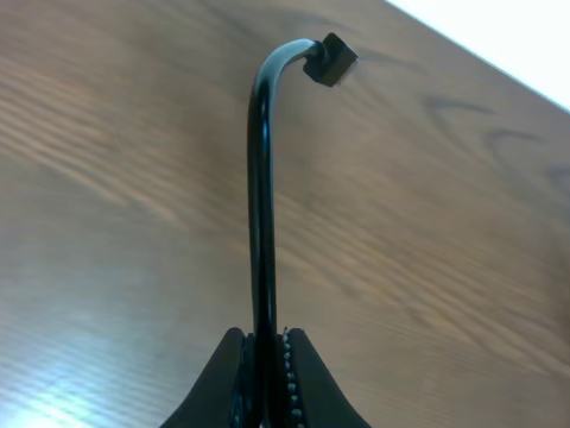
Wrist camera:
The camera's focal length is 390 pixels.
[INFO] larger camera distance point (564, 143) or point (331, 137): point (564, 143)
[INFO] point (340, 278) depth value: 39.8 centimetres
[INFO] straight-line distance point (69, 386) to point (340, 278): 26.1 centimetres
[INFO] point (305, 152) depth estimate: 40.7 centimetres
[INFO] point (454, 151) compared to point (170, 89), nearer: point (170, 89)
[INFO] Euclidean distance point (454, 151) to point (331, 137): 16.1 centimetres
